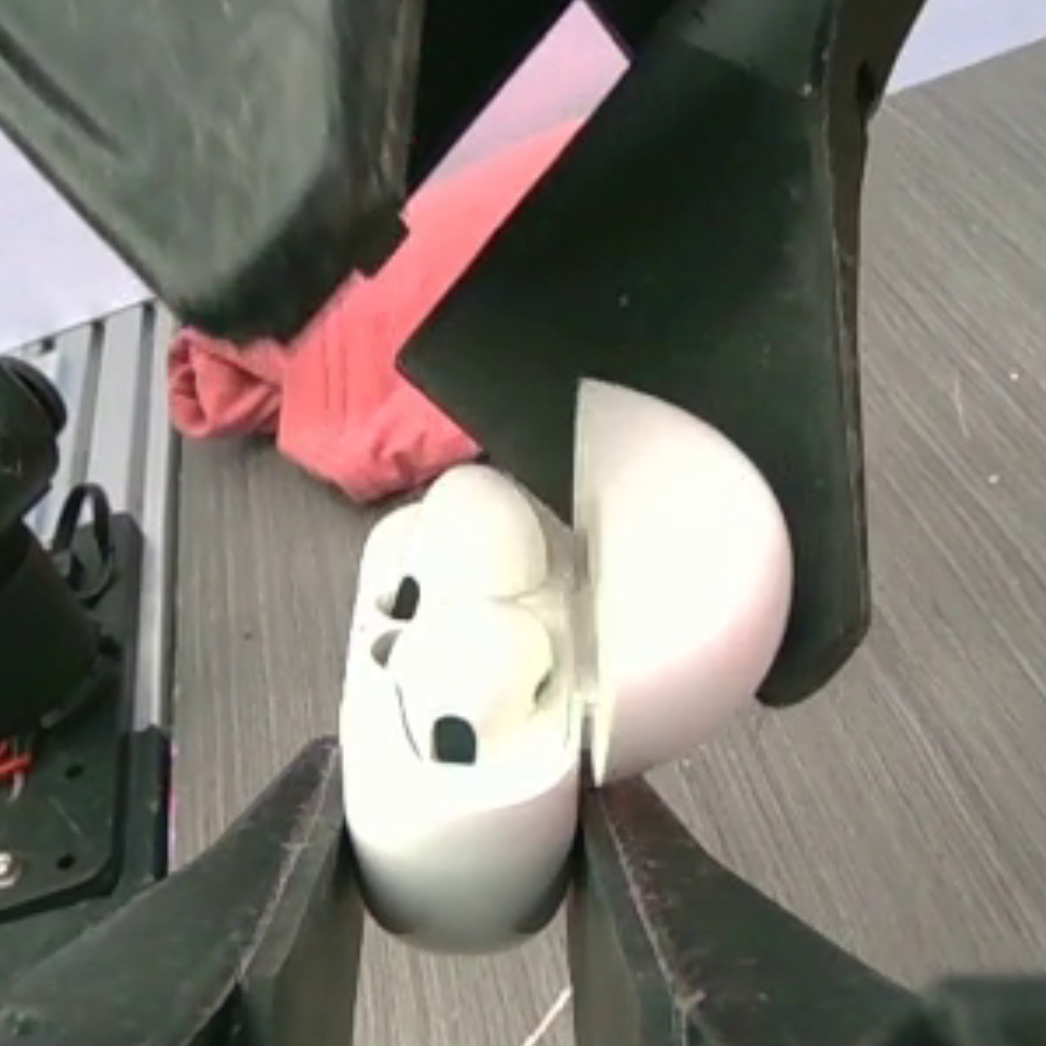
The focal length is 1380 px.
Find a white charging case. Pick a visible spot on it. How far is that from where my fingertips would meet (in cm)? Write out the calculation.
Where the fingertips would meet: at (465, 771), depth ≈ 14.9 cm
White charging case: at (592, 641), depth ≈ 11.5 cm
Forward = object depth - fingertip depth = 11.5 - 14.9 = -3.4 cm
Right of the fingertips ≈ 1.1 cm
Down from the fingertips ≈ -1.5 cm
Distance = sqrt(forward^2 + right^2 + down^2) = sqrt((-3.4)^2 + 1.1^2 + (-1.5)^2) = 3.9 cm
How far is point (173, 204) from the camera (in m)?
0.077
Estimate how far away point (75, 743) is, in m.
0.466
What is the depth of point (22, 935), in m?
0.417
